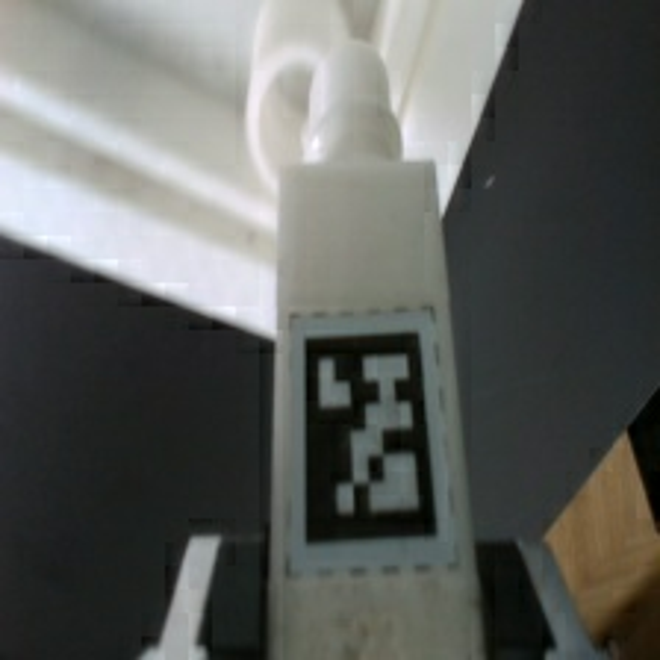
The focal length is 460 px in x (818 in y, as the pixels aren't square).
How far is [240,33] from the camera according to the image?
15.0 cm

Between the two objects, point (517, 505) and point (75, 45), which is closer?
point (75, 45)

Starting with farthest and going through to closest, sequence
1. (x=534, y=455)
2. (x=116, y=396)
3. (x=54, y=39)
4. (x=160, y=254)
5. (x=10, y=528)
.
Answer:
(x=10, y=528) → (x=534, y=455) → (x=116, y=396) → (x=160, y=254) → (x=54, y=39)

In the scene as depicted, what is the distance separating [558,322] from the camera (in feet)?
0.709

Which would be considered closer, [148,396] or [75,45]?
[75,45]

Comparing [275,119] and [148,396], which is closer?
[275,119]

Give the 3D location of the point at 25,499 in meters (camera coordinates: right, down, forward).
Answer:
(-0.182, 0.058, 0.274)

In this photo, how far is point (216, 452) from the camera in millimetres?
256

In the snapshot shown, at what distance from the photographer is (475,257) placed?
199 millimetres

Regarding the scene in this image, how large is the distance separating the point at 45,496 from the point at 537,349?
0.275 m

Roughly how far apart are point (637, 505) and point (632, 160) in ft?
6.127

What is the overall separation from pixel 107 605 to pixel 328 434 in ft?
1.052

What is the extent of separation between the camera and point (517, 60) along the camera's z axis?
16.2 cm

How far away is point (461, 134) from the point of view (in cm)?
13.8

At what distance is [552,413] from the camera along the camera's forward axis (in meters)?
0.245

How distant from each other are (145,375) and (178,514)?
7.3 cm

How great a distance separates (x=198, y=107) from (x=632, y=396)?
0.736 ft

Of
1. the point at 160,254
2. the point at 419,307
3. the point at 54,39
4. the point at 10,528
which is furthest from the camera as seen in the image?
the point at 10,528

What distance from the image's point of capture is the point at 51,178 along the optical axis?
0.147 meters

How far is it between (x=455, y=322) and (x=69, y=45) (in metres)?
0.161

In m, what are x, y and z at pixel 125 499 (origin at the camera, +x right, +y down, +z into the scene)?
(-0.123, 0.058, 0.275)

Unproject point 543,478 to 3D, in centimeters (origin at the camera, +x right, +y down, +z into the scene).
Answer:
(12.0, 5.0, 26.9)

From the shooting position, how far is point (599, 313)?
214mm
